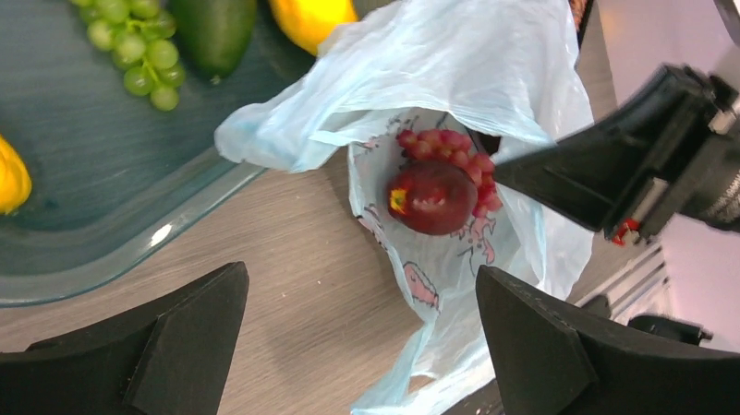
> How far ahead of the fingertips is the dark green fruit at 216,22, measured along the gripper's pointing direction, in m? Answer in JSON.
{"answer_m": 0.202}
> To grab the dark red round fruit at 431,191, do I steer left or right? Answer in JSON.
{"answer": "right"}
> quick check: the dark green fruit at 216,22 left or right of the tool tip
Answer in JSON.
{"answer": "left"}
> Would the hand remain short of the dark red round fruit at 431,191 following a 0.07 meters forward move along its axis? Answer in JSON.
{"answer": true}
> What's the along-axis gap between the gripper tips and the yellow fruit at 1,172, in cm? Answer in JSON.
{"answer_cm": 8.2}
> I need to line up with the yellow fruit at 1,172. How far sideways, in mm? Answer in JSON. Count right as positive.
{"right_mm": -201}
